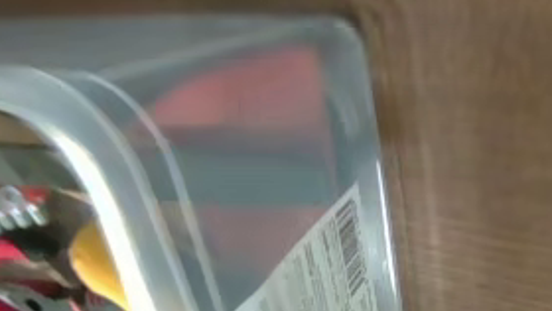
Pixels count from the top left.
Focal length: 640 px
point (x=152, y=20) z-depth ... 22.5 centimeters
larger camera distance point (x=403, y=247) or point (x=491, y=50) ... point (x=403, y=247)
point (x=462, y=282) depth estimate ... 19.4 centimeters
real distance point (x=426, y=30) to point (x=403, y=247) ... 7.1 centimeters
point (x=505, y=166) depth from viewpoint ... 17.0 centimeters
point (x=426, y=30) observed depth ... 16.8 centimeters
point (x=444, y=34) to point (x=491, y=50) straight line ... 1.4 centimeters
